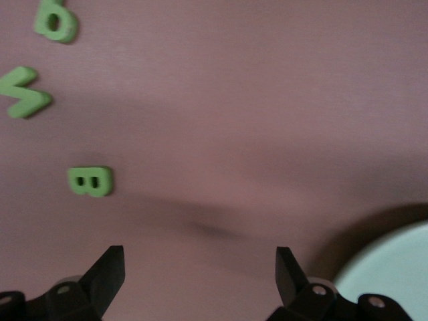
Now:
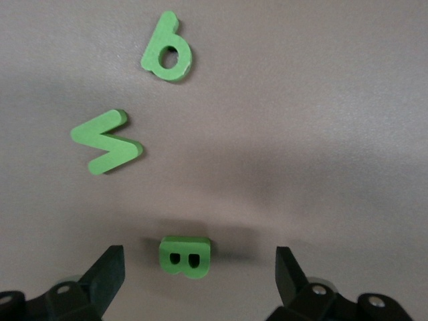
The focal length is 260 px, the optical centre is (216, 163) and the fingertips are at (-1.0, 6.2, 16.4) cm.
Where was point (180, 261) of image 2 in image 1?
[85, 183]
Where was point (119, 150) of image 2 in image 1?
[30, 98]
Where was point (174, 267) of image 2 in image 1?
[80, 188]
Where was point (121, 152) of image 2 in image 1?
[29, 98]
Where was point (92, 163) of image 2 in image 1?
[10, 109]
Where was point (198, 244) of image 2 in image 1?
[98, 169]
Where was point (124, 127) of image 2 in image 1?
[32, 80]
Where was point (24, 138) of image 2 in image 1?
out of view
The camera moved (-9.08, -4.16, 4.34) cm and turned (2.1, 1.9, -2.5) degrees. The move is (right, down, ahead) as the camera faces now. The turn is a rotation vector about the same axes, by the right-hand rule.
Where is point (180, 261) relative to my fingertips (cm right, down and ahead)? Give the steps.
Match in image 1: (85, 183)
Lens distortion: small
Corrected for the turn = (85, 183) rotated by (-2.1, -1.9, 2.5) degrees = (73, 187)
Parallax in x = 73 − 180 = -107 px
Pixels from centre = 73 − 216 = -143 px
Depth = (focal length × move right − pixels from centre × move ahead) ÷ parallax = (260 × (-9.08) − (-143) × 4.34) ÷ (-107) = (-2360.8 − (-620.62)) ÷ (-107) = -1740.18 ÷ (-107) = 16.3 cm
Right of the camera = (x − centre x) × depth ÷ focal length = (180 − 216) × 16.3 ÷ 260 = -2.3 cm
Down from the camera = (y − centre y) × depth ÷ focal length = (261 − 163) × 16.3 ÷ 260 = 6.1 cm
Offset = (right, down, depth) − fingertips = (-2.3, 6.1, 16.3) − (-1.0, 6.2, 16.4) = (-1.3, -0.1, -0.1) cm
Is that point where the fingertips would close? yes
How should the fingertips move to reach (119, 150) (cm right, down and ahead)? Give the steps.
Match in image 1: (30, 98)
Lens distortion: small
Corrected for the turn = (30, 98) rotated by (-2.1, -1.9, 2.5) degrees = (21, 98)
Parallax in x = 21 − 119 = -98 px
Pixels from centre = 21 − 216 = -195 px
Depth = (focal length × move right − pixels from centre × move ahead) ÷ parallax = (260 × (-9.08) − (-195) × 4.34) ÷ (-98) = (-2360.8 − (-846.3)) ÷ (-98) = -1514.5 ÷ (-98) = 15.5 cm
Right of the camera = (x − centre x) × depth ÷ focal length = (119 − 216) × 15.5 ÷ 260 = -5.8 cm
Down from the camera = (y − centre y) × depth ÷ focal length = (150 − 163) × 15.5 ÷ 260 = -0.8 cm
Offset = (right, down, depth) − fingertips = (-5.8, -0.8, 15.5) − (-1.0, 6.2, 16.4) = (-4.8, -7.0, -0.9) cm
Is that point where the fingertips would close? no
